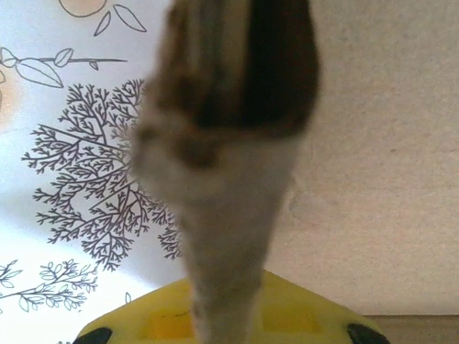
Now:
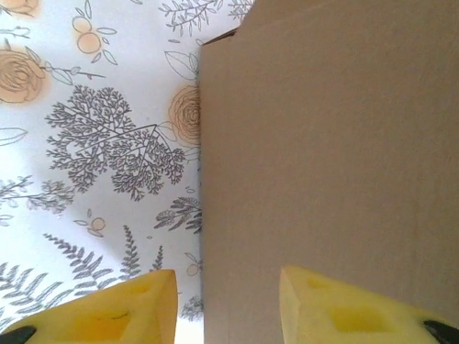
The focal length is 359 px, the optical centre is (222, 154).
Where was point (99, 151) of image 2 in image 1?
[132, 199]
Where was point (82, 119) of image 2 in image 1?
[92, 149]
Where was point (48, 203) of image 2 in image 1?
[55, 296]
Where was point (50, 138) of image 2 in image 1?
[38, 193]
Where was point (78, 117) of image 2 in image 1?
[84, 147]
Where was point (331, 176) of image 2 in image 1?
out of view
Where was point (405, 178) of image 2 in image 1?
out of view
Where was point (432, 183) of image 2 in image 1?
out of view
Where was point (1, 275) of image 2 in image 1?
out of view
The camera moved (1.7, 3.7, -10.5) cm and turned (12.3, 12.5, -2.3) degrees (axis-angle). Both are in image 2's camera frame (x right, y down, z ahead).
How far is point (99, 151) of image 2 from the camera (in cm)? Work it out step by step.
In image 1: (132, 199)
Lens distortion: small
Without the rotation = (132, 199) rotated by (-12.3, -12.5, 2.3) degrees = (31, 283)
Shift in y = 283 - 151 = 132 px
Pixels from centre = 283 - 154 = 129 px
Depth = (focal length × move down - pixels from centre × move ahead) / shift = (359 × 3.7 - 129 × (-10.5)) / 132 = (1328.3 - (-1354.5)) / 132 = 2682.8 / 132 = 20.3 cm
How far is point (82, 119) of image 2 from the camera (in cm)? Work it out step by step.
In image 1: (92, 149)
Lens distortion: small
Without the rotation = (92, 149) rotated by (-12.3, -12.5, 2.3) degrees = (-11, 224)
Shift in y = 224 - 119 = 105 px
Pixels from centre = 224 - 154 = 70 px
Depth = (focal length × move down - pixels from centre × move ahead) / shift = (359 × 3.7 - 70 × (-10.5)) / 105 = (1328.3 - (-735)) / 105 = 2063.3 / 105 = 19.7 cm
